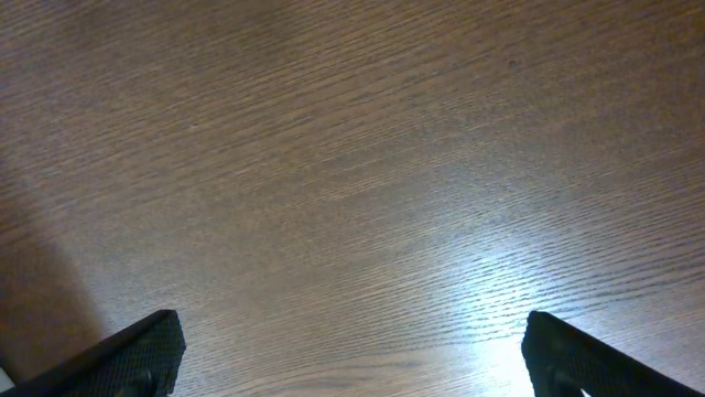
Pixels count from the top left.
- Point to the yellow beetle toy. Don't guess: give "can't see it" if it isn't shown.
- can't see it
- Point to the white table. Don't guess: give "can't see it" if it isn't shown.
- can't see it
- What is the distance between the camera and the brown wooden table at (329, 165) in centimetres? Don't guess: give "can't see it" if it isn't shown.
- Approx. 21.0 cm
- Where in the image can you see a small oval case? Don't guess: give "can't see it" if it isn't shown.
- can't see it
